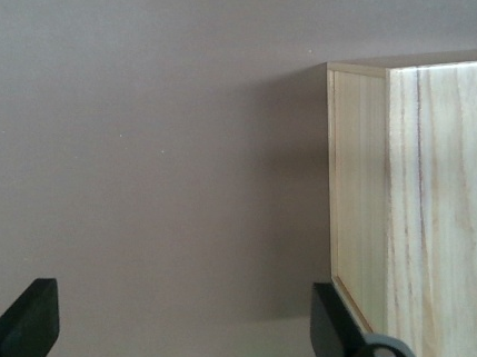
Prompt: How should the TCP move vertically in its camera image, up or down, to point straight at the box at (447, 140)? Tell me briefly.
Response: In the picture, up.

Prompt: How far to the side of the end effector does the box lie, in cm? Answer in a sentence.
Response: It's 25 cm right.

Prompt: Ignoring left-right and up-down, how far ahead of the fingers along the tool axis is the box, in cm? Tell me briefly.
Response: 27 cm forward.

